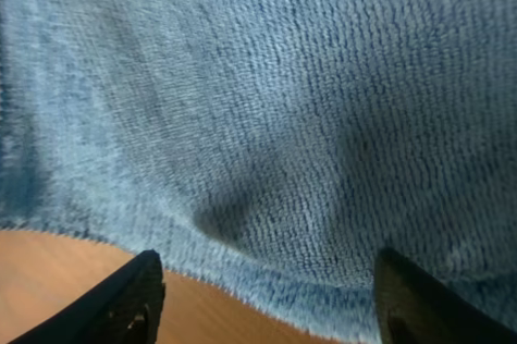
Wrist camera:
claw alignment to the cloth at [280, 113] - Right: 0.5 centimetres; up: 3.7 centimetres.
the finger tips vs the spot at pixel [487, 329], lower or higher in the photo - Higher.
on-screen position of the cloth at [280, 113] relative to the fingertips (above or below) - Above.
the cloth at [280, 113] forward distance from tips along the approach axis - 2.5 centimetres.
